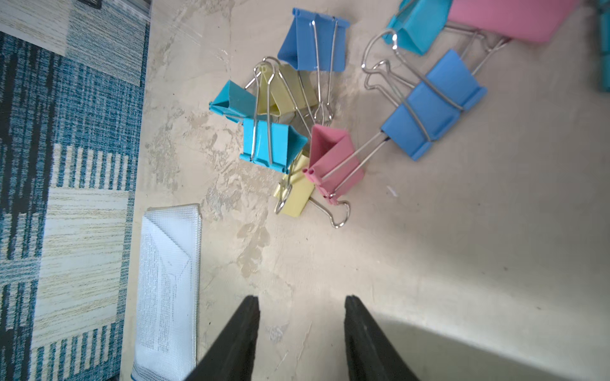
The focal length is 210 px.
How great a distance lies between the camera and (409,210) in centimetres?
14.6

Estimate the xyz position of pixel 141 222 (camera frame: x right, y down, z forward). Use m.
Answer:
(-0.286, 0.056, 0.384)

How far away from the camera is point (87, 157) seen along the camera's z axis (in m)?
0.400

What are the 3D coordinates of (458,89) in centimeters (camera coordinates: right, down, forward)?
(9.2, -5.4, 12.5)

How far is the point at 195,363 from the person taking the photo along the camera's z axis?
26.6 cm

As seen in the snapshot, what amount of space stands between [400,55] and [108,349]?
2.226ft

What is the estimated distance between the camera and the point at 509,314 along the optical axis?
4.54 inches

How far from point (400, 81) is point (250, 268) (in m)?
0.208

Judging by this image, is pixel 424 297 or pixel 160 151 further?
pixel 160 151

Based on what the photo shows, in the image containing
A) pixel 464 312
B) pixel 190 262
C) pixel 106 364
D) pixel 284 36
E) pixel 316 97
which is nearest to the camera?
pixel 464 312

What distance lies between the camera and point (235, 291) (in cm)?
23.6

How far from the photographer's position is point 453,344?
0.419 ft

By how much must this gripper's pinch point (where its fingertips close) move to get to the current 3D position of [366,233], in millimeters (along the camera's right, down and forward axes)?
(49, -19, 65)

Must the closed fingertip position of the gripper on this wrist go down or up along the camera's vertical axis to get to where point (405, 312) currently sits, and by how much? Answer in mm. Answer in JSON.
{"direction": "down", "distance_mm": 27}

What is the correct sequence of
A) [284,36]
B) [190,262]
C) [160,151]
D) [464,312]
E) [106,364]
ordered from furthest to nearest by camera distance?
[106,364]
[160,151]
[190,262]
[284,36]
[464,312]

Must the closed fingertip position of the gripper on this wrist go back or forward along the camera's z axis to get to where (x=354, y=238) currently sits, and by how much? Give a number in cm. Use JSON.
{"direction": "forward", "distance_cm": 7.0}

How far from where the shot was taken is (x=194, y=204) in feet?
0.952

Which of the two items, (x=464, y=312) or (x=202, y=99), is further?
(x=202, y=99)

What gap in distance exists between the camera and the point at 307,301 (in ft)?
0.608

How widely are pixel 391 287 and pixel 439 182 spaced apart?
7.4cm

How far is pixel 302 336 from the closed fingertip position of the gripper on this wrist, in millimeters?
114

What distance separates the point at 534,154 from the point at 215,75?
0.316m

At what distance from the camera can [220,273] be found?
25.2cm

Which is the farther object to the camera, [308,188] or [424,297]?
[308,188]

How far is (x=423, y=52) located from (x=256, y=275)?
0.734 ft

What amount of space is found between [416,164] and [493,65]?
66 millimetres

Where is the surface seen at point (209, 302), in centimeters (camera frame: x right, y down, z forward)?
(-11.1, 12.9, 26.0)
